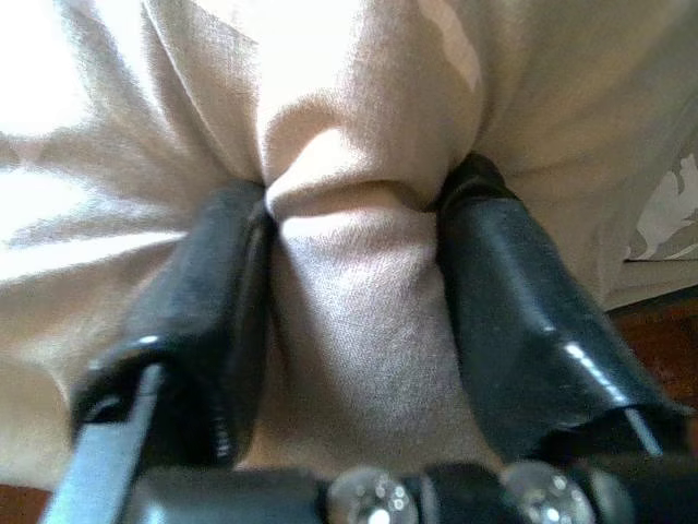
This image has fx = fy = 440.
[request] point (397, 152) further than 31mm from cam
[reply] Yes
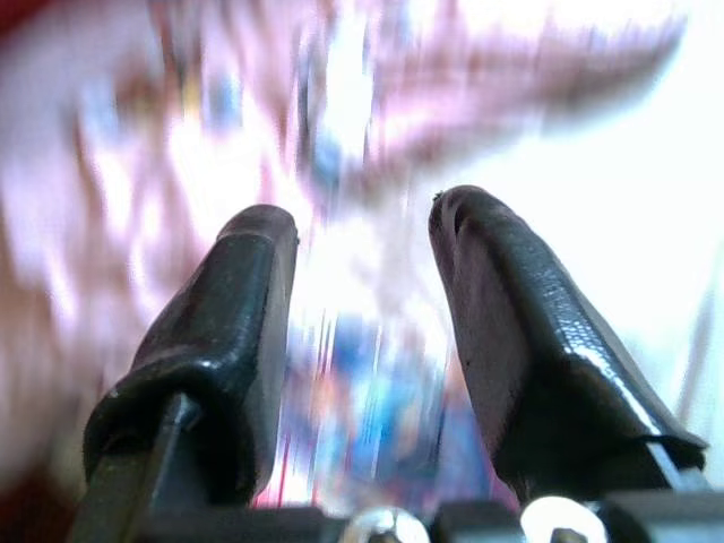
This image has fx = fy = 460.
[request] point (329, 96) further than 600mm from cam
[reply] No
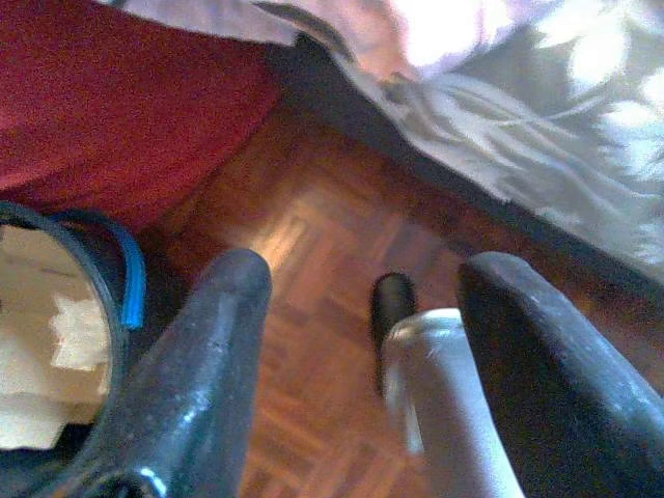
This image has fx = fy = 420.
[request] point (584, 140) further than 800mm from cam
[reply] No
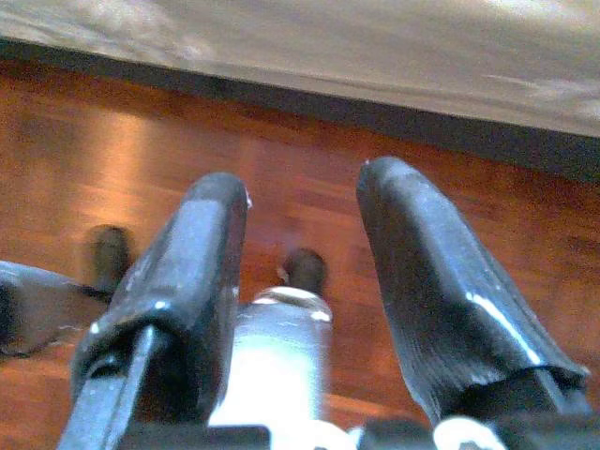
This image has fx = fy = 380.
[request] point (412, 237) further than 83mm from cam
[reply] No
